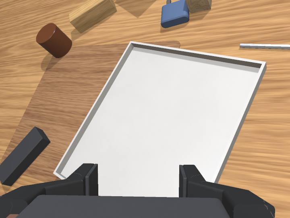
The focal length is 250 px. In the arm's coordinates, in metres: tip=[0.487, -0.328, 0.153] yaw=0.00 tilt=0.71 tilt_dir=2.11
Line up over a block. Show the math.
Block: pixel (23, 156)
Going straight down, the gripper lands at: (190, 204)
Error right in the picture ≈ -0.237 m
Error up in the picture ≈ 0.073 m
Picture right, in the arm's axes = (cos(yaw), sin(yaw)) = (cos(0.00), sin(0.00)) = (1.000, 0.000)
Picture up, in the arm's axes = (-sin(yaw), cos(yaw)) = (0.000, 1.000)
Move = error right × picture right + error up × picture up = -0.237 × (1.000, 0.000) + 0.073 × (0.000, 1.000) = (-0.237, 0.073) m
Target = tip + move = (0.487, -0.328) + (-0.237, 0.073) = (0.250, -0.255) m
Length of the move = √((-0.237)² + 0.073²) = 0.248 m
Already lined up (within 0.02 m)? 0.248 ≥ 0.02, so no
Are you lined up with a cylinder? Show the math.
Cylinder: pixel (54, 40)
Going straight down, the gripper lands at: (190, 204)
Error right in the picture ≈ -0.211 m
Error up in the picture ≈ 0.268 m
Picture right, in the arm's axes = (cos(yaw), sin(yaw)) = (cos(0.00), sin(0.00)) = (1.000, 0.000)
Picture up, in the arm's axes = (-sin(yaw), cos(yaw)) = (0.000, 1.000)
Move = error right × picture right + error up × picture up = -0.211 × (1.000, 0.000) + 0.268 × (0.000, 1.000) = (-0.211, 0.268) m
Target = tip + move = (0.487, -0.328) + (-0.211, 0.268) = (0.276, -0.060) m
Length of the move = √((-0.211)² + 0.268²) = 0.341 m
Lined up (within 0.02 m)? 0.341 ≥ 0.02, so no
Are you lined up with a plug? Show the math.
Plug: pixel (174, 13)
Going straight down, the gripper lands at: (190, 204)
Error right in the picture ≈ -0.003 m
Error up in the picture ≈ 0.254 m
Picture right, in the arm's axes = (cos(yaw), sin(yaw)) = (cos(0.00), sin(0.00)) = (1.000, 0.000)
Picture up, in the arm's axes = (-sin(yaw), cos(yaw)) = (0.000, 1.000)
Move = error right × picture right + error up × picture up = -0.003 × (1.000, 0.000) + 0.254 × (0.000, 1.000) = (-0.003, 0.254) m
Target = tip + move = (0.487, -0.328) + (-0.003, 0.254) = (0.484, -0.074) m
Length of the move = √((-0.003)² + 0.254²) = 0.254 m
Lined up (within 0.02 m)? 0.254 ≥ 0.02, so no
